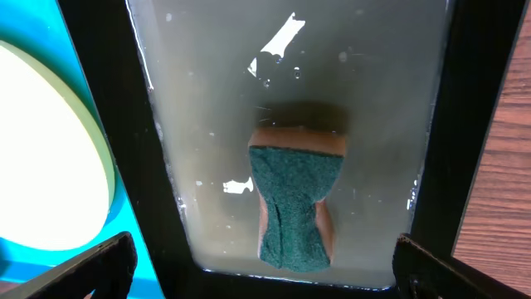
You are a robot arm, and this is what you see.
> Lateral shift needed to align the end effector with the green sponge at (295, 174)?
Right by 18 mm.
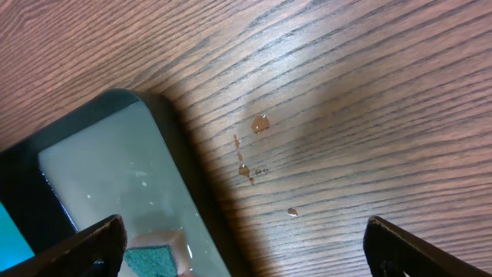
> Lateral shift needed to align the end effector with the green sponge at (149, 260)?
Left by 84 mm.
